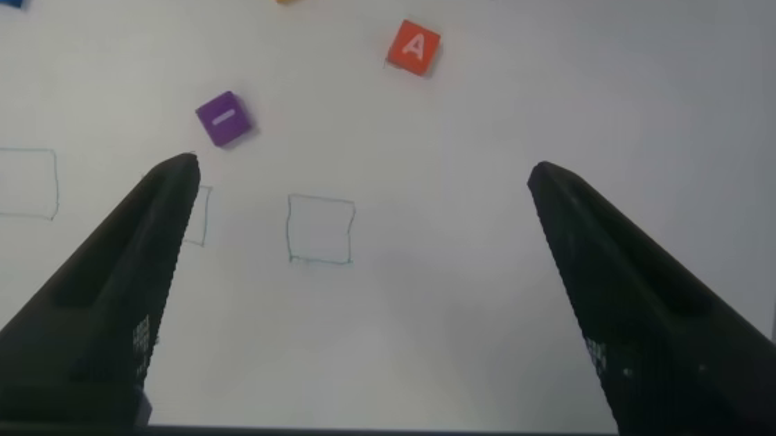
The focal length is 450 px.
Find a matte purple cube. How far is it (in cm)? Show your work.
Location: (223, 116)
Edges: (213, 99), (235, 137)
Span in the image = √((235 − 213)² + (137 − 99)²) = 44 px
Actual span ≈ 3.1 cm
Depth = focal length × actual span / span in the image = 450 × 3.1 / 44 = 31.7 cm
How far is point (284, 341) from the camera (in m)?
0.340
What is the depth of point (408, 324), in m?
0.343
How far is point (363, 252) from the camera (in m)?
0.341
